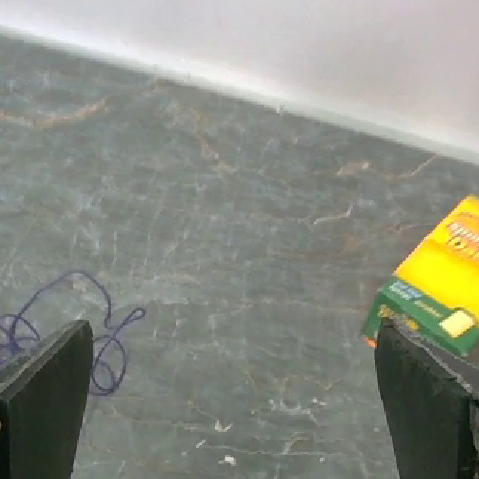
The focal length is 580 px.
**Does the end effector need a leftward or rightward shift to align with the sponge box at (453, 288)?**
right

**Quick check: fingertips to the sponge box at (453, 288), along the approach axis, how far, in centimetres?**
approx. 15.8 cm

